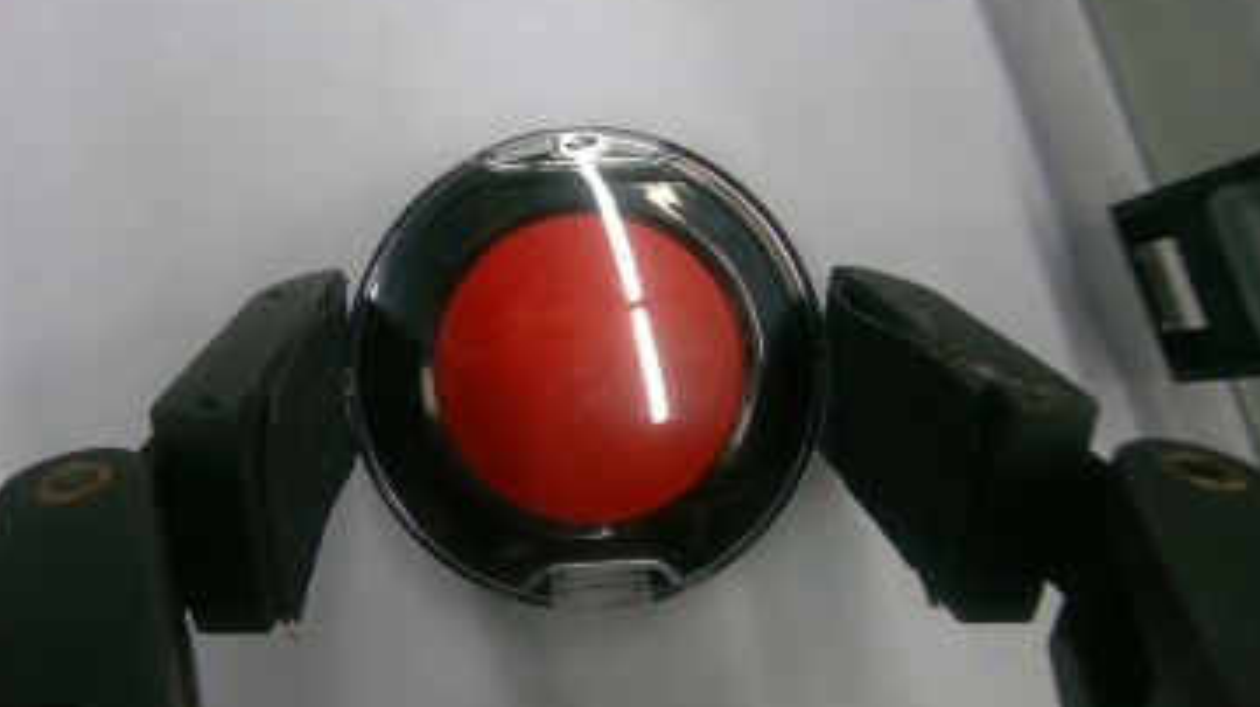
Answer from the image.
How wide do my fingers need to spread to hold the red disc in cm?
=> Around 3.5 centimeters.
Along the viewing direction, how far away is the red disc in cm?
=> Around 8.4 centimeters.
